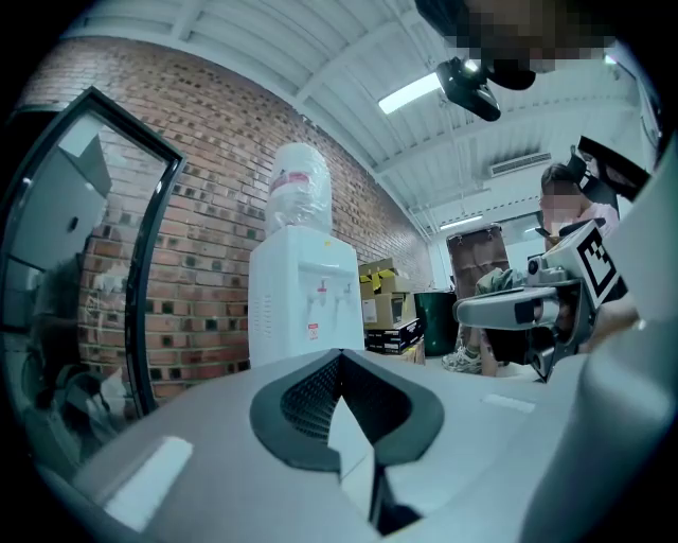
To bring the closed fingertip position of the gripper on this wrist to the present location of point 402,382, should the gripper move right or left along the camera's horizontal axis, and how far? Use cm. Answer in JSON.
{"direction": "right", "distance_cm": 2.2}

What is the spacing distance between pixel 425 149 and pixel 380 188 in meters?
1.06

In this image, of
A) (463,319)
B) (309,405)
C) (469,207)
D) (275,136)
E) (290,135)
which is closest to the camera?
(309,405)

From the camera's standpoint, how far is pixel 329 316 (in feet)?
1.54

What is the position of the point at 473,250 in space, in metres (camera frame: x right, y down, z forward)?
(0.985, -0.149, 0.965)

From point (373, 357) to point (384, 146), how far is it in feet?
10.34

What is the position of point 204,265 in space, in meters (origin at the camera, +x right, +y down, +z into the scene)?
(-0.532, -0.022, 0.531)

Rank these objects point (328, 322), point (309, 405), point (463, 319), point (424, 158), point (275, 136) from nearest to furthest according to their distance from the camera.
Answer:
1. point (309, 405)
2. point (463, 319)
3. point (328, 322)
4. point (275, 136)
5. point (424, 158)

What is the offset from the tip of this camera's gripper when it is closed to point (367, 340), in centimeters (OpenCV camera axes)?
(19.2, 43.5, 94.6)

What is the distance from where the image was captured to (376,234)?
6.038ft

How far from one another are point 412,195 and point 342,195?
9.460 feet

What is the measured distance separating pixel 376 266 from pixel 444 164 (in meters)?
3.24

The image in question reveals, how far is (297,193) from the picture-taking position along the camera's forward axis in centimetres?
50.1

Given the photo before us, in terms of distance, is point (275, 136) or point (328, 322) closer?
point (328, 322)

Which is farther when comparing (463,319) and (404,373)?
(463,319)

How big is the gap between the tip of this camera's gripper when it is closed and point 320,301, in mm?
300

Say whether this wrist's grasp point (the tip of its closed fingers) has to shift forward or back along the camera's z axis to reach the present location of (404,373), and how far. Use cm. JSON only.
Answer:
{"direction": "back", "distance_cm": 3.9}

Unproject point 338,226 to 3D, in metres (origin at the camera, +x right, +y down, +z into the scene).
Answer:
(0.001, -0.366, 1.279)

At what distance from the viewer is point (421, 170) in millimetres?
2724

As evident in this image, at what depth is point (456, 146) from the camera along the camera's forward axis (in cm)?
210.9

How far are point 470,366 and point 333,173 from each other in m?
1.86

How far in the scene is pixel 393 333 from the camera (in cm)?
93.2

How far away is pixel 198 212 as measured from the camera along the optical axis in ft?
1.74

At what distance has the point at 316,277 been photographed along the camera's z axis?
17.50 inches

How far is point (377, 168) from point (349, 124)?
984mm

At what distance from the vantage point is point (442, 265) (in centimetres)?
442.1
